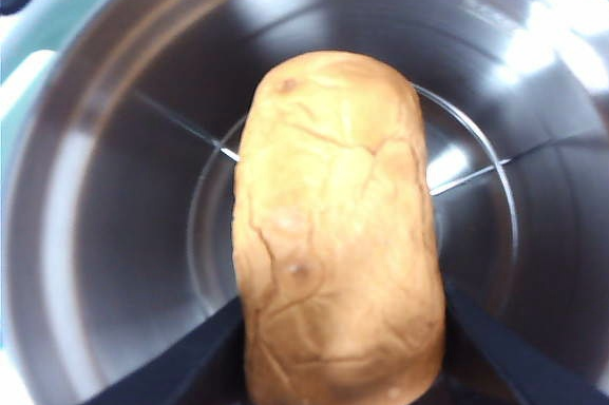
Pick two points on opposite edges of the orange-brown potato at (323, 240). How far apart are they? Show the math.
True size ~ 4.3 cm
Endpoints: (234, 250), (434, 229)
Size in pixels = sqrt((434 - 234)**2 + (250 - 229)**2) = 201 px
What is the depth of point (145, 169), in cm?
14.0
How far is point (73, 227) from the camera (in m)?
0.122
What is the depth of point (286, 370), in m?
0.088
